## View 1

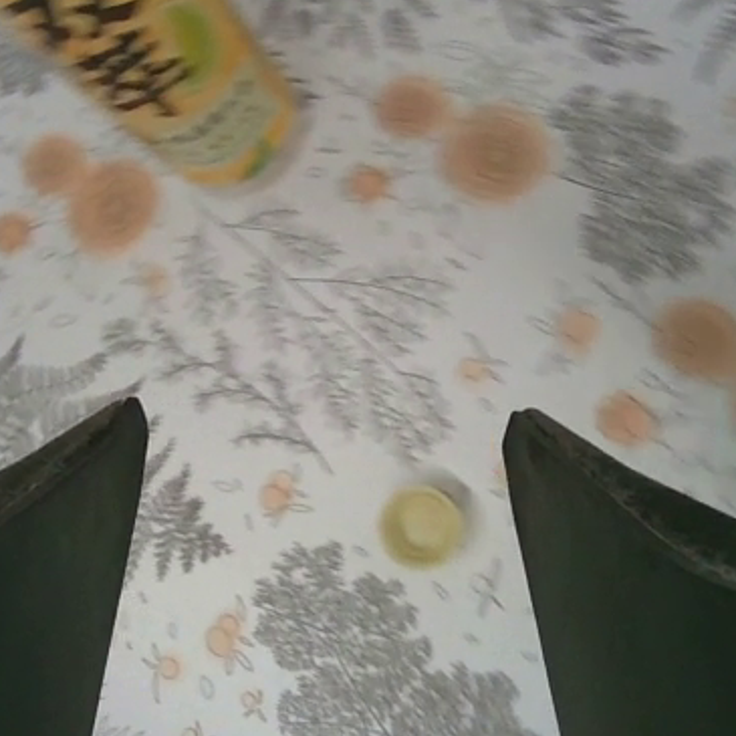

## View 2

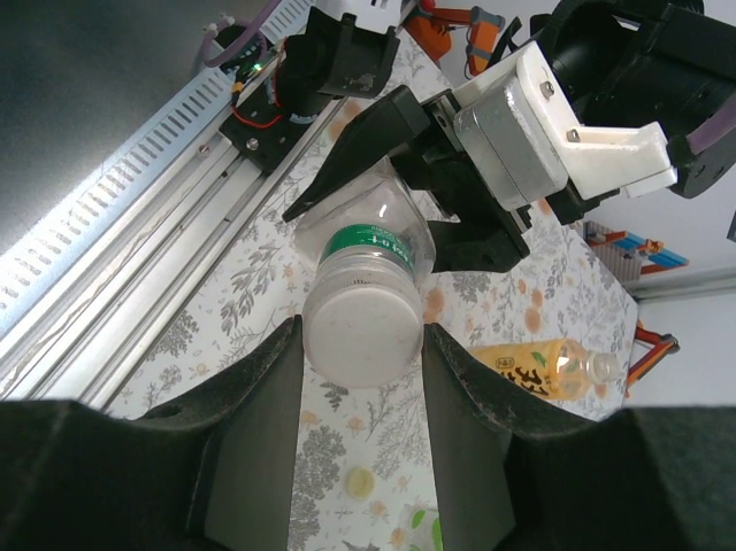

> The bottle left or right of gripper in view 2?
right
